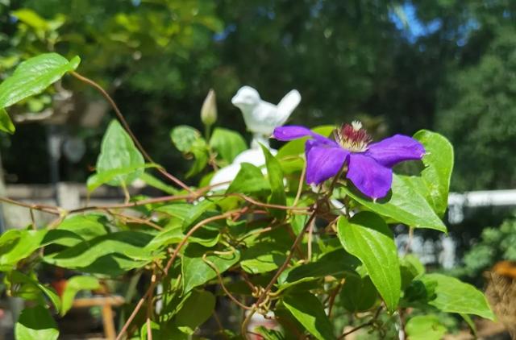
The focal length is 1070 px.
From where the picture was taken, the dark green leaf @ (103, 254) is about 83.8 centimetres away.
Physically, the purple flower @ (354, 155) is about 10.5 centimetres in length.
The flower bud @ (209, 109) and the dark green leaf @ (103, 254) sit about 30.9 centimetres from each other.
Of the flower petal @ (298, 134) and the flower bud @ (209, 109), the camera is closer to the flower petal.
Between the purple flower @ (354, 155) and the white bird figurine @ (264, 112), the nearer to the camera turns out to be the purple flower.
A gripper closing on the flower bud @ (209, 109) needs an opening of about 1.6 centimetres.
